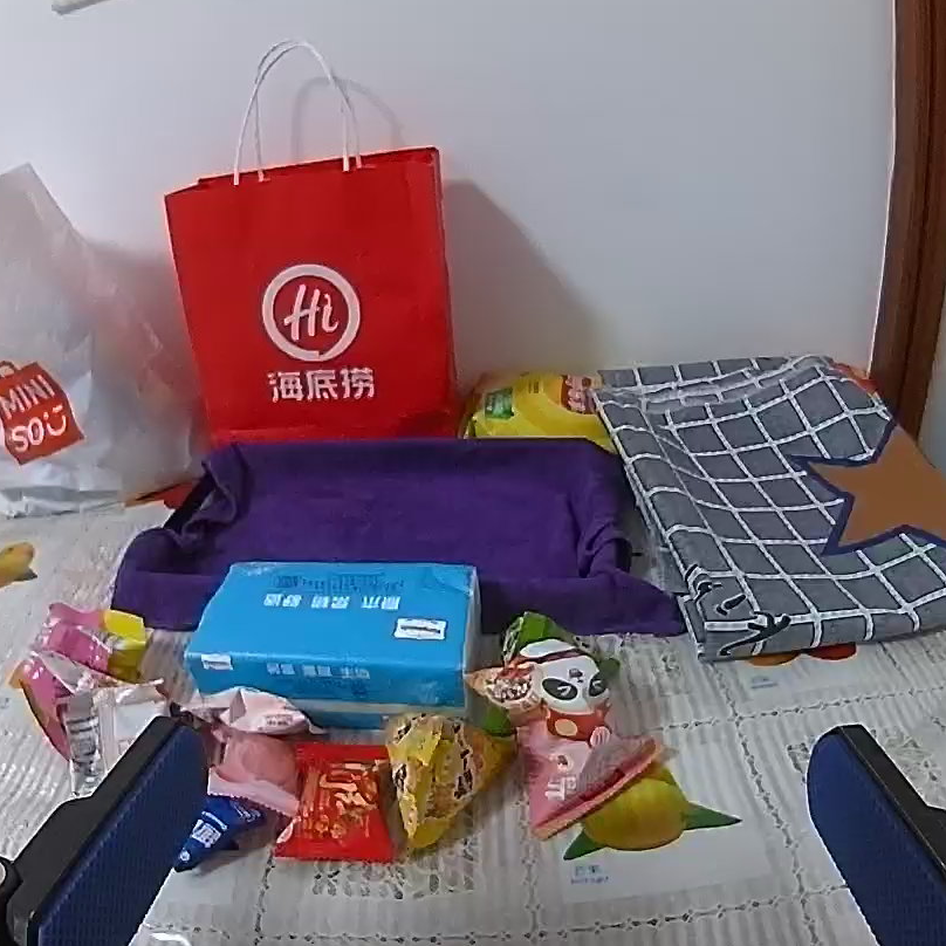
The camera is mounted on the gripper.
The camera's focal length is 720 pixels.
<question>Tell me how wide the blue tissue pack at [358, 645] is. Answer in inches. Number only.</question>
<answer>3.7</answer>
